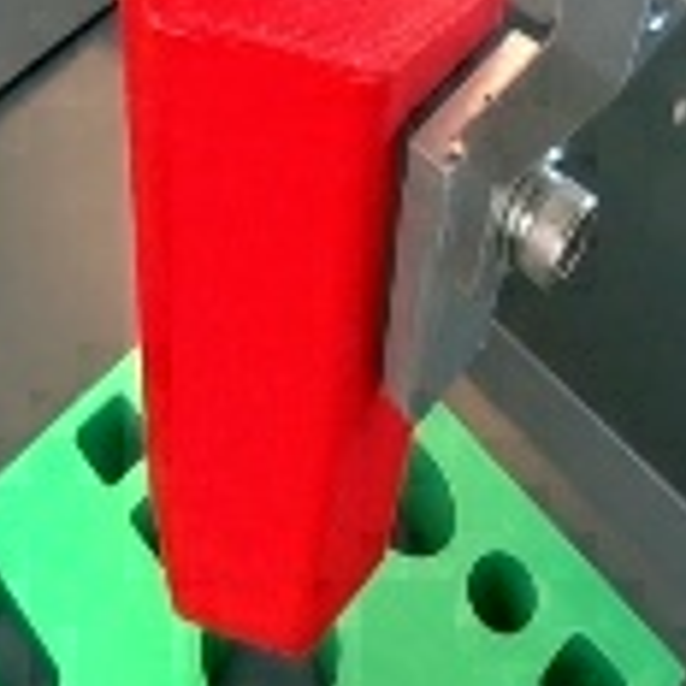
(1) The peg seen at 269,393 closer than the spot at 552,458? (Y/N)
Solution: Y
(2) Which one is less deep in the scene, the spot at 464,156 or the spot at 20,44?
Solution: spot at 464,156
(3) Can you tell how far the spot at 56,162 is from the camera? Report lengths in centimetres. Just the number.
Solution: 51.8
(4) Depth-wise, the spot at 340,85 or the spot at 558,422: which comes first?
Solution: spot at 340,85
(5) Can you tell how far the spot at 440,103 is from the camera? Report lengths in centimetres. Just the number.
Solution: 11.8
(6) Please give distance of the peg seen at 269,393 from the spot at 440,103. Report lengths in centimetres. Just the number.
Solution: 3.9
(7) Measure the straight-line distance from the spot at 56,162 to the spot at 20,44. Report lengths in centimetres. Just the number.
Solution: 6.7
